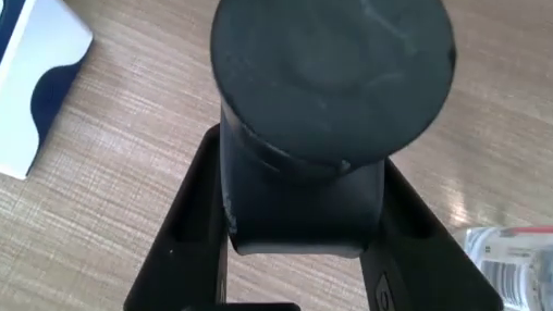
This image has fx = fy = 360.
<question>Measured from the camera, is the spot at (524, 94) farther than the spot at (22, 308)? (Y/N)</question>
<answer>Y</answer>
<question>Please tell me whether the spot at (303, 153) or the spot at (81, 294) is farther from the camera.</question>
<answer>the spot at (81, 294)</answer>
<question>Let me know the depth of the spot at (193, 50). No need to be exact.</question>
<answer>24 centimeters</answer>
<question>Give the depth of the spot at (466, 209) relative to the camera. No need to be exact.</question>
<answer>23 centimeters</answer>
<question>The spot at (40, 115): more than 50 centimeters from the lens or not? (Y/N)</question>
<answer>N</answer>
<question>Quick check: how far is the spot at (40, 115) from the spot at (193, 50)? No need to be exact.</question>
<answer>11 centimeters</answer>
